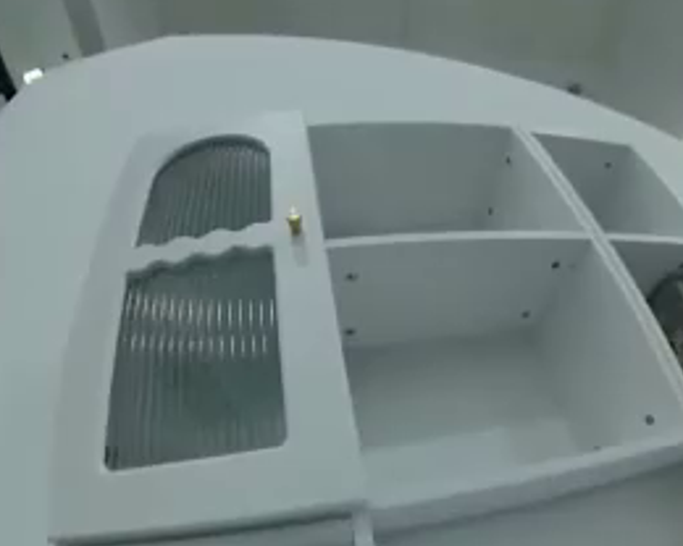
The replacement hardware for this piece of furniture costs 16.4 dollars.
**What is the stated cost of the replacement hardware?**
The replacement hardware costs 16.4 dollars.

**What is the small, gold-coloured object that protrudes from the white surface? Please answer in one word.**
Knob

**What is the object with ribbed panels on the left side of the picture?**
A cabinet door

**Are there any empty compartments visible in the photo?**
Yes, there are.

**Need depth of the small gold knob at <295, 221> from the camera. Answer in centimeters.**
49.9 cm

